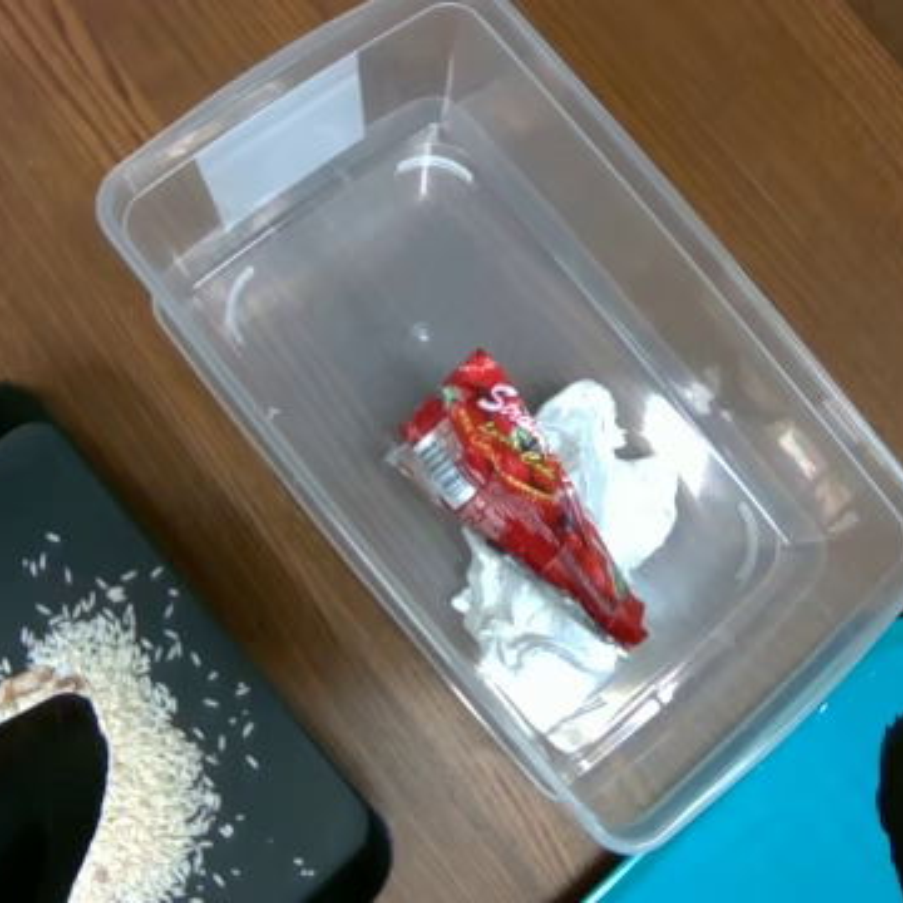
Which side of the fingers is the red wrapper on, and how far over? Answer: left: 7mm
Forward gap along the approach axis between gripper tips and the red wrapper? Answer: 231mm
